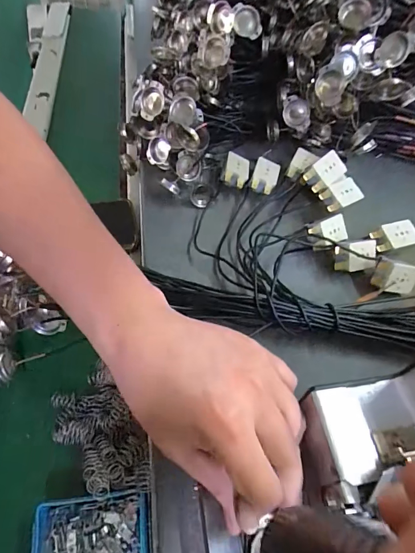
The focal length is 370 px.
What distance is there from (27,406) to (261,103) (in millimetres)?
435

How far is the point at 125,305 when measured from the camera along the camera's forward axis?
0.724ft

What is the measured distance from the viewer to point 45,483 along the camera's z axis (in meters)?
0.273

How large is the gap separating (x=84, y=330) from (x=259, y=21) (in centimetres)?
41.0

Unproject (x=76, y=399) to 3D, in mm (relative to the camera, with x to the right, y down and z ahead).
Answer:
(-108, 101, 304)

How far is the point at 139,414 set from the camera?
0.211m

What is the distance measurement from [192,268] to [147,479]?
0.185 m

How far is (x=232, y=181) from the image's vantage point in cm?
41.6

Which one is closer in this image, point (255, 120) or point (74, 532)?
point (74, 532)

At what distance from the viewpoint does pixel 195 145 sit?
14.31 inches

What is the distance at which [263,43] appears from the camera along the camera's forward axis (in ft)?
1.512

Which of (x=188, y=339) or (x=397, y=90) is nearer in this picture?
(x=188, y=339)

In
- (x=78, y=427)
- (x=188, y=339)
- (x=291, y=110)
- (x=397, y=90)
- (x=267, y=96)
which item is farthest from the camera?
(x=267, y=96)

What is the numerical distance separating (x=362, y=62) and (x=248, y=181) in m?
0.167

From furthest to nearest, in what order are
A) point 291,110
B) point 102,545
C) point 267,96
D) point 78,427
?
1. point 267,96
2. point 291,110
3. point 78,427
4. point 102,545

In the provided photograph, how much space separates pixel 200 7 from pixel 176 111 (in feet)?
0.530

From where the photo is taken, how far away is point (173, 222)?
0.393 m

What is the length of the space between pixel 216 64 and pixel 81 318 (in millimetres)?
317

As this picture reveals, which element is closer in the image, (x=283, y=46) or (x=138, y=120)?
(x=138, y=120)

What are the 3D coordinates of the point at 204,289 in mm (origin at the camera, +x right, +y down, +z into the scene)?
(-2, 11, 309)

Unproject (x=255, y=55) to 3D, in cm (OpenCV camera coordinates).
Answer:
(5.9, -27.5, 45.9)

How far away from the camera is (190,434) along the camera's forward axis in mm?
196

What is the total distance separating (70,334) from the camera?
13.55 inches
